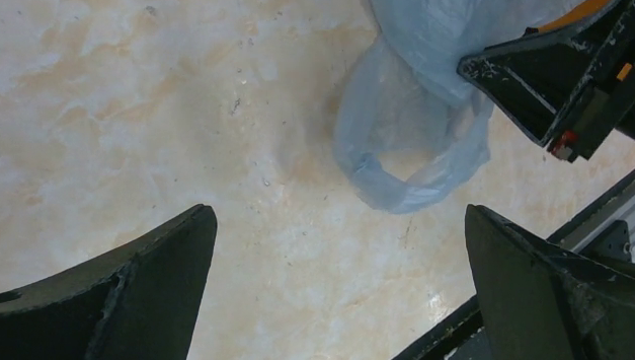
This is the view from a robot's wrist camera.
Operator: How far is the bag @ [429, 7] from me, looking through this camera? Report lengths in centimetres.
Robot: Around 27.4 cm.
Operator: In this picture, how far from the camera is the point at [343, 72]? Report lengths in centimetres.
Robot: Around 30.5 cm.
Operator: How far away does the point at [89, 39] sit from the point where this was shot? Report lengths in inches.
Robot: Around 8.8 in.
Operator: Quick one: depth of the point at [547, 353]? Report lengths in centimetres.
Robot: Around 8.9 cm.
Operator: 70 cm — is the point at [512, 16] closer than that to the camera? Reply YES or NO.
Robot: YES.
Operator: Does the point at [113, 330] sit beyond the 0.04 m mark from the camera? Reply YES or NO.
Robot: YES.
